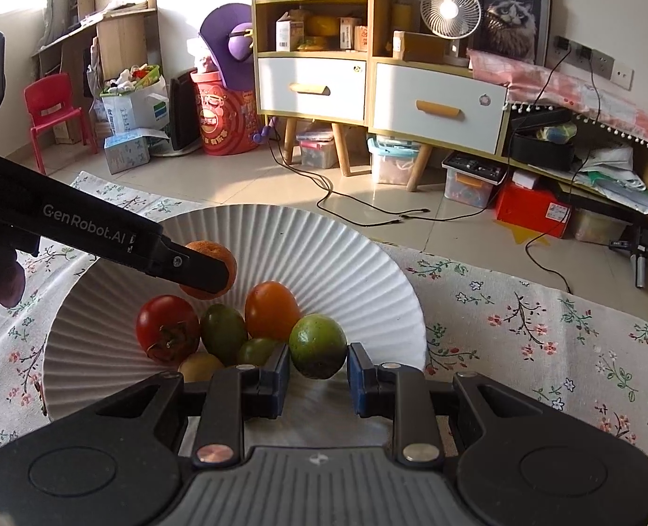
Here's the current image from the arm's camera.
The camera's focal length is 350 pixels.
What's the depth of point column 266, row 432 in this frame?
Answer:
5.6 inches
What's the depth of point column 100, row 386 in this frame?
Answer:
5.7 inches
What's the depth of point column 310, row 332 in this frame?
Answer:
5.6 inches
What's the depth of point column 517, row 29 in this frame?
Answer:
30.2 inches
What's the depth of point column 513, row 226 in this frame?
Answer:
35.6 inches
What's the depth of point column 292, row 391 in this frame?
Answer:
6.6 inches
